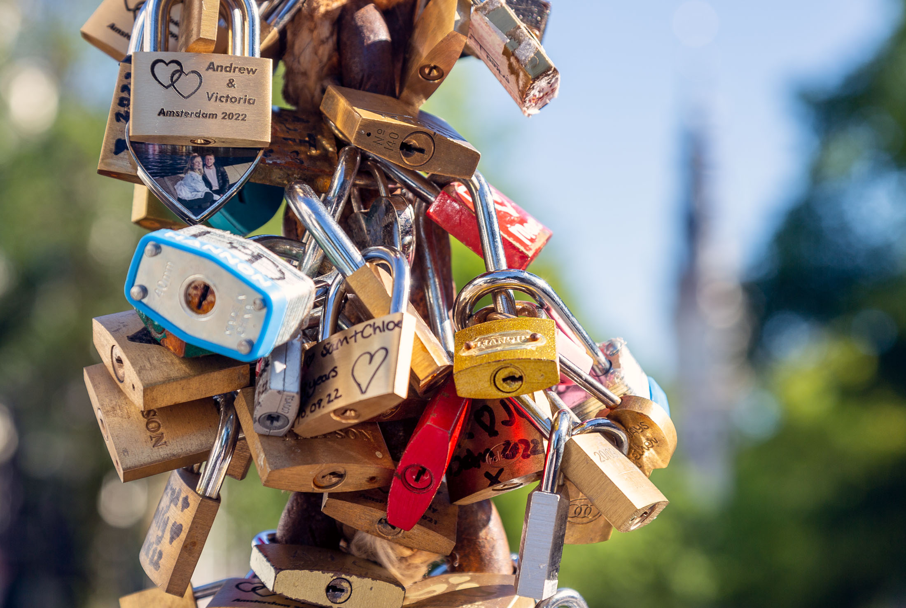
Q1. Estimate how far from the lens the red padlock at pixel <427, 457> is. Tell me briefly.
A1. 289 millimetres.

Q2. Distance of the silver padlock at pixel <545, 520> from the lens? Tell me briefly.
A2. 288 millimetres, roughly.

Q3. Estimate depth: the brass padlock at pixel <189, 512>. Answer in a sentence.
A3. The brass padlock at pixel <189, 512> sits about 308 millimetres away.

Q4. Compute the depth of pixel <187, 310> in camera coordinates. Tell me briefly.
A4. Maybe 270 millimetres.

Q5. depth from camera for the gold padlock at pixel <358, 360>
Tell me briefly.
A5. Looks like 266 millimetres.

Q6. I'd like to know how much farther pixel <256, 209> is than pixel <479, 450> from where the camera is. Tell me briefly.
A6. Something like 56 millimetres.

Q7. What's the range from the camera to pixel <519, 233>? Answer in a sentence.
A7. Pixel <519, 233> sits about 352 millimetres away.

